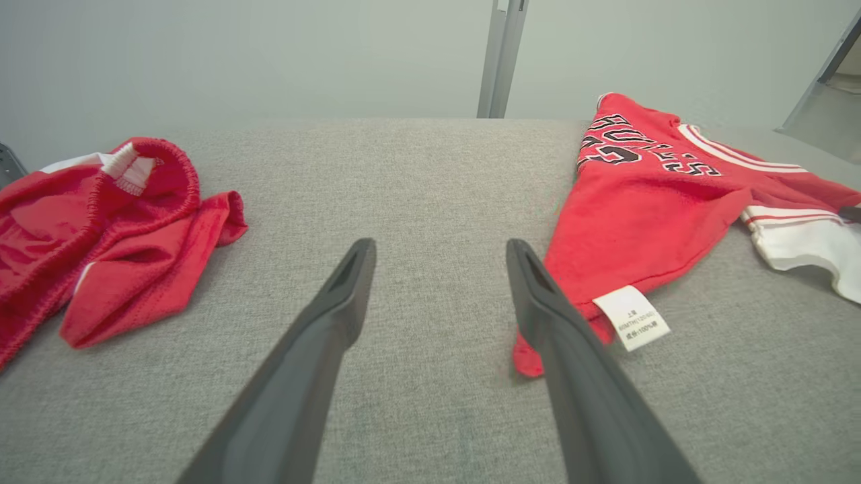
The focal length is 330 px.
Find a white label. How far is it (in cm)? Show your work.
Pixel: (641, 327)
Edge pixels: (615, 290), (650, 341)
Apparent size = sqrt((650 - 615)^2 + (341 - 290)^2) = 62 px
Actual size: about 3.3 cm
Distance from the camera = focal length * actual size / apparent size = 330 * 3.3 / 62 = 17.6 cm
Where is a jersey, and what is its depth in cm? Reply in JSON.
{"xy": [668, 185], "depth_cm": 27.8}
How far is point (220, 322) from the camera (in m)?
0.18
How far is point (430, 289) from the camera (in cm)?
20.2
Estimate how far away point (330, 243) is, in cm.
22.4
